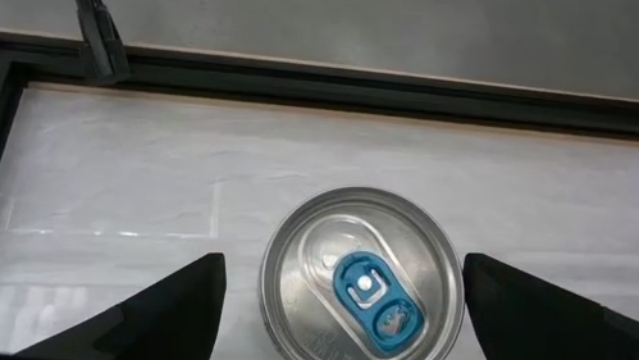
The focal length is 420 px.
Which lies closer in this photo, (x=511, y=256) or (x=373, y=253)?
(x=373, y=253)

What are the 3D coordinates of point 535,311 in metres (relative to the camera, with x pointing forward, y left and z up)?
(0.077, -0.040, -0.025)

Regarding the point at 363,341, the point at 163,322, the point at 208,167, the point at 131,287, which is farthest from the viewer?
the point at 208,167

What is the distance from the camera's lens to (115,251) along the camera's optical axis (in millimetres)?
224

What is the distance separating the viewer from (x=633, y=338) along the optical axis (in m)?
0.06

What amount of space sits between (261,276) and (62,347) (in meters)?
0.05

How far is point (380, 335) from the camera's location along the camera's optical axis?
0.321ft

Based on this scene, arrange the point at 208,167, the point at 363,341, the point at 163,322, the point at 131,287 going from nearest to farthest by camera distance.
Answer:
the point at 163,322
the point at 363,341
the point at 131,287
the point at 208,167

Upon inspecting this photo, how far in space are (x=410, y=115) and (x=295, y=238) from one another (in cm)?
19.8

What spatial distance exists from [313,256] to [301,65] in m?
0.19

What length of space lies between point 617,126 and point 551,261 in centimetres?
11.4

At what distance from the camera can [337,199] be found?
4.22 inches

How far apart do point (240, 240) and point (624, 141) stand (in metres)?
0.27

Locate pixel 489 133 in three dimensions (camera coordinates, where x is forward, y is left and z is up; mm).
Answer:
(284, -114, 31)

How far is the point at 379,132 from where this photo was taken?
273mm

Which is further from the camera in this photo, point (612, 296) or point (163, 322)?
point (612, 296)

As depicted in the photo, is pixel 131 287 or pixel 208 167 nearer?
pixel 131 287

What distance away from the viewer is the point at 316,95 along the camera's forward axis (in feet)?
0.88

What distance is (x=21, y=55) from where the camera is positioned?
239mm

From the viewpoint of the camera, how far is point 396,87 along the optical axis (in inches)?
10.89

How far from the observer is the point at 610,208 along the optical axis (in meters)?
0.28

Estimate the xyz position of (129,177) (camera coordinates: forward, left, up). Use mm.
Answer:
(241, 112, 1)

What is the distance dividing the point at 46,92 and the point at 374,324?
0.26m
